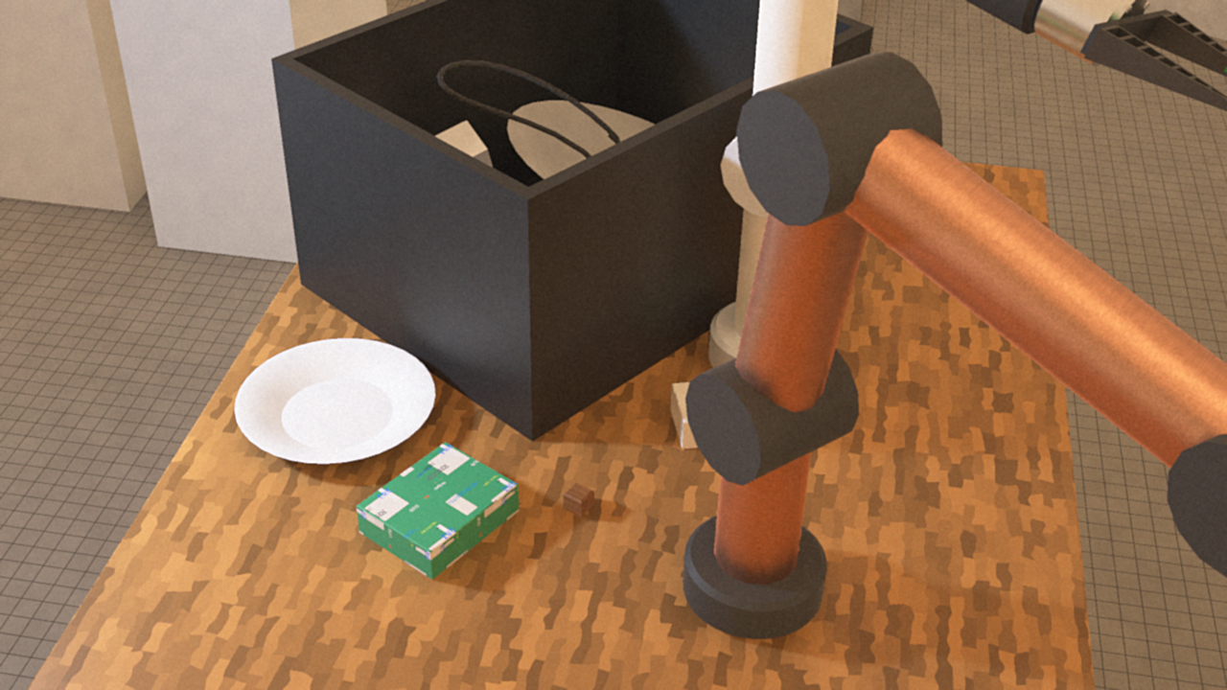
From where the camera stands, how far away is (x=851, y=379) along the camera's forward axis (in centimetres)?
92.7

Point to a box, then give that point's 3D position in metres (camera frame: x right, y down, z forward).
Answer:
(438,509), at (-0.124, 0.117, 1.059)

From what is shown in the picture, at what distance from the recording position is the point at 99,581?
40.78 inches

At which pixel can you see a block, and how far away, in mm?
(578, 499), 1087 mm

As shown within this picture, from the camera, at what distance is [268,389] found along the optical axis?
3.899 ft

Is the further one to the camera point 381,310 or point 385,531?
point 381,310

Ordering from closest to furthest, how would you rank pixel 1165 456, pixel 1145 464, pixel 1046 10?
pixel 1165 456 → pixel 1046 10 → pixel 1145 464

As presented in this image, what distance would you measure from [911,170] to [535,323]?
1.327 feet

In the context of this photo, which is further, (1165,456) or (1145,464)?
(1145,464)

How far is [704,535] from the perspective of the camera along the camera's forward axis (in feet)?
3.389

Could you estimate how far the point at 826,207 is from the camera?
765 mm

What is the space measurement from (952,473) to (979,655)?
18.2 centimetres

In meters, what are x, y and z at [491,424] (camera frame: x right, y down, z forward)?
(-0.097, 0.062, 1.178)

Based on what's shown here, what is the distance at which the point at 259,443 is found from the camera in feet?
3.691

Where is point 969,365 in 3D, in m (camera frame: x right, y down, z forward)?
(0.298, 0.017, 1.250)

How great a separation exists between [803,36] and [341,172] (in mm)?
388

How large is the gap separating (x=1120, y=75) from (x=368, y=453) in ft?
8.454

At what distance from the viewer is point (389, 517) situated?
1052mm

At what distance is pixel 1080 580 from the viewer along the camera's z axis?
41.48 inches
